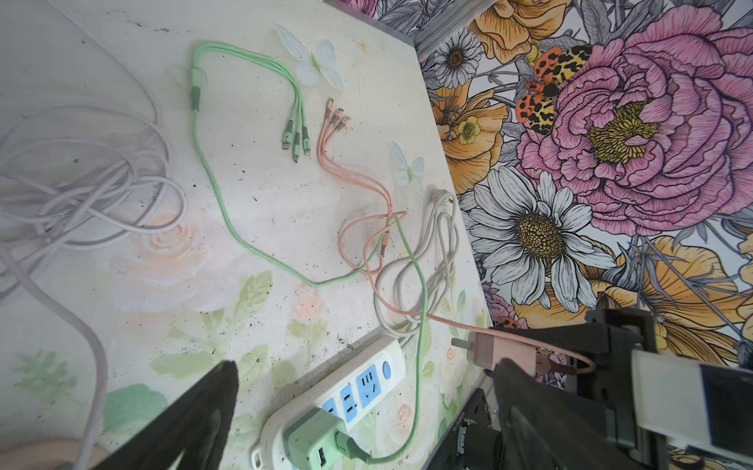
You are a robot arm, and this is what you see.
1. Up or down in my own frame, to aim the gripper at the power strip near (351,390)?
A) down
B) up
A)
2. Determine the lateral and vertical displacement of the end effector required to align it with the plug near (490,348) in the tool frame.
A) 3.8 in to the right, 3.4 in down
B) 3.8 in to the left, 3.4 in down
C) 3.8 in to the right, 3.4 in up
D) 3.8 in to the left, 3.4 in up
A)
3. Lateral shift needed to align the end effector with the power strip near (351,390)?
0.8 in to the left
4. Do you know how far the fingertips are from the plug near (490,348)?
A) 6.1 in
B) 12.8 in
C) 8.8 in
A)
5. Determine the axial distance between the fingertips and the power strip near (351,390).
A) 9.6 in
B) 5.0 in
B)
